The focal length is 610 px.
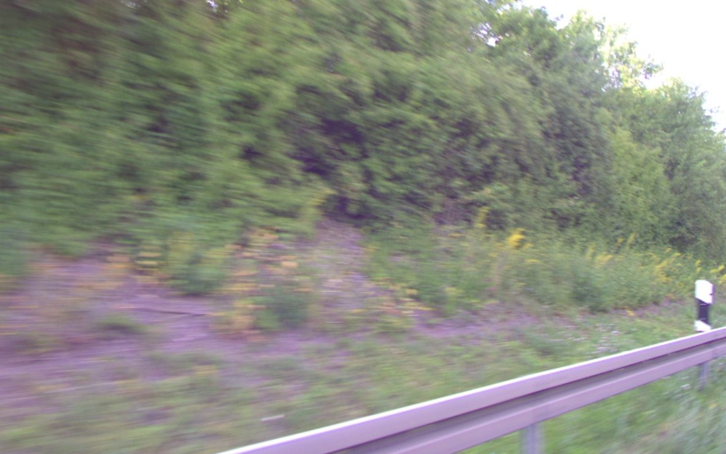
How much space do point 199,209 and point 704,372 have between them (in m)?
6.01

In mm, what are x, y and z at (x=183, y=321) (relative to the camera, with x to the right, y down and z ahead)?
(-1719, 868, 5631)

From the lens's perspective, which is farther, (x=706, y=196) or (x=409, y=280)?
(x=706, y=196)

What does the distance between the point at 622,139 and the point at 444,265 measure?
11304 millimetres

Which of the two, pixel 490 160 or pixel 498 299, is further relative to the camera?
pixel 490 160

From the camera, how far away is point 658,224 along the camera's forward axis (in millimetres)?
19030

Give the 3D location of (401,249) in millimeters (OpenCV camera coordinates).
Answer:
(559, 329, 9210)

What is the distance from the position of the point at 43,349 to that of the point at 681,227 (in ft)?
64.0

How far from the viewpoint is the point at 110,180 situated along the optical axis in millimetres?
6356

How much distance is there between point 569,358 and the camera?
8.47 meters

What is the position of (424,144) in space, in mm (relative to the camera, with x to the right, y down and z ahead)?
(1025, -1335, 10605)

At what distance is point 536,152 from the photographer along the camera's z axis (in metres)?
13.3

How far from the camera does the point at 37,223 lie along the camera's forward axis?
5.69 meters

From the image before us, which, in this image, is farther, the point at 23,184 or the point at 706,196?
the point at 706,196

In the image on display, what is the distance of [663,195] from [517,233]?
9.52 m

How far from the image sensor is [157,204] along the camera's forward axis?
6714mm

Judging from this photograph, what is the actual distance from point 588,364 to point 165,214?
5.55m

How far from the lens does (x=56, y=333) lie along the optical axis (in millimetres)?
4647

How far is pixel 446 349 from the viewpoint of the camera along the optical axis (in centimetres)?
743

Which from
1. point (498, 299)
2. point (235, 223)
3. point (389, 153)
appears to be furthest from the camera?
point (389, 153)

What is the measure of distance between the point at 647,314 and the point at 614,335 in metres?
3.93

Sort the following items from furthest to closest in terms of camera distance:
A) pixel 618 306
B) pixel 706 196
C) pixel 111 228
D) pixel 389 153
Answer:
pixel 706 196 → pixel 618 306 → pixel 389 153 → pixel 111 228

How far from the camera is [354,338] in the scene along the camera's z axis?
674cm
